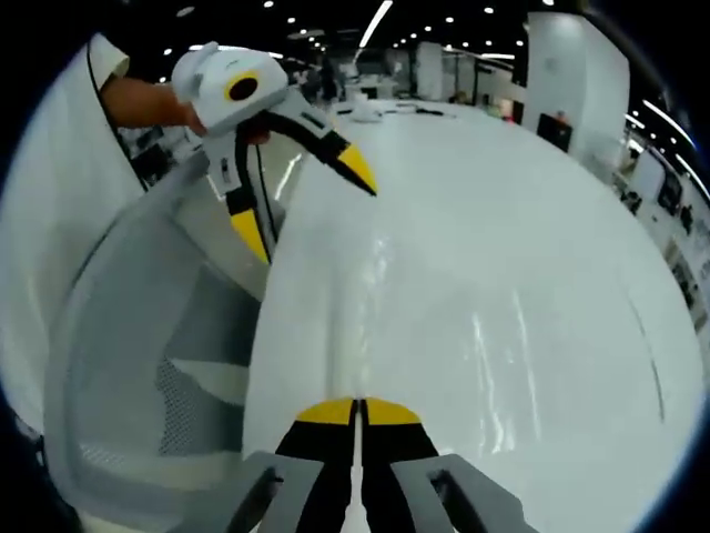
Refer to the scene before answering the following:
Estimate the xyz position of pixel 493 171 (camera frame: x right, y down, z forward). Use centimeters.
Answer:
(31.3, -25.6, 42.5)

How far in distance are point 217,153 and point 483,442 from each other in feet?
1.07

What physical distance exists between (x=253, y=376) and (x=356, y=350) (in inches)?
3.94

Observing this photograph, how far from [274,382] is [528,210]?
1.538 feet

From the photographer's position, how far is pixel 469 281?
242 millimetres

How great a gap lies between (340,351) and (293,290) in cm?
8.9

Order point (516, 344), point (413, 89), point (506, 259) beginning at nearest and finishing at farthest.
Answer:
point (516, 344) → point (506, 259) → point (413, 89)

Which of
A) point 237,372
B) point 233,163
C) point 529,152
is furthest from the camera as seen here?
point 529,152

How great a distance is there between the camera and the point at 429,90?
137.75 inches

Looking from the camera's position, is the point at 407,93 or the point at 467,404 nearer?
the point at 467,404

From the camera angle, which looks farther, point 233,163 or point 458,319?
point 458,319

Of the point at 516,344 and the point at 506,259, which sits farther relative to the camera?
the point at 506,259

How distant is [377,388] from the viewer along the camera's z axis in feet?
0.60

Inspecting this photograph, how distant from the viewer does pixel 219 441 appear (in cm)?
15.4

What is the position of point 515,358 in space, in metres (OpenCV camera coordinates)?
(0.154, 0.072, 0.181)

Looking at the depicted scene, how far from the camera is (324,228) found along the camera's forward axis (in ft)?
1.03

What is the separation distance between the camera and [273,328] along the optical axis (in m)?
0.22

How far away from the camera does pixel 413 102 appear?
1.07 metres

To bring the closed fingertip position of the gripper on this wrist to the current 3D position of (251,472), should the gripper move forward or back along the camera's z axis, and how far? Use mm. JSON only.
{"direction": "back", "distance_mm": 84}

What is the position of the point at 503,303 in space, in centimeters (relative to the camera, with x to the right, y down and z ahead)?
(16.1, 2.2, 22.0)

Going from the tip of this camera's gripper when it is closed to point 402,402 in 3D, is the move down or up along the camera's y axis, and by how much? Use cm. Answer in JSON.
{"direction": "down", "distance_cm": 4.2}

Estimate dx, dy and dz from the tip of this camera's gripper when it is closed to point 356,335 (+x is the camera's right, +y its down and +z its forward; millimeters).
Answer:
(-11, -7, 85)

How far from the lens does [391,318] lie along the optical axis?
222mm

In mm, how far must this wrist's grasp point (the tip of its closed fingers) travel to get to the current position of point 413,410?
70

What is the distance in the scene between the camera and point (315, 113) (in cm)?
16.2

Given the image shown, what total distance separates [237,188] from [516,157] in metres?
0.74

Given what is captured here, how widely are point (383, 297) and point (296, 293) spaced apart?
92 mm
